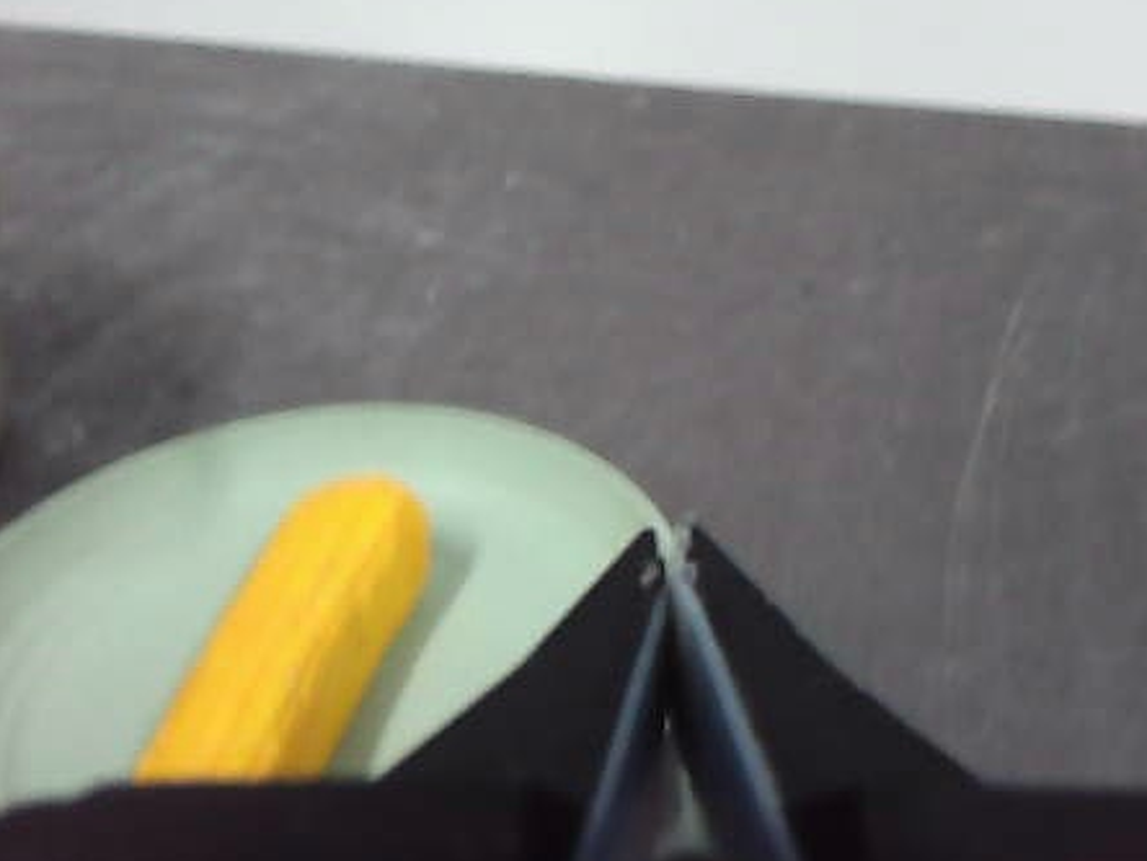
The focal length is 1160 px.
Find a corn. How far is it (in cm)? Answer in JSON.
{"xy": [269, 696], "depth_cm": 26.6}
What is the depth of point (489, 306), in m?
0.513
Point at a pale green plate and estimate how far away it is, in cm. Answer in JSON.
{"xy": [34, 673], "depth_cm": 31.3}
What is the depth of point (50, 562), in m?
0.336
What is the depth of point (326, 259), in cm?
55.0
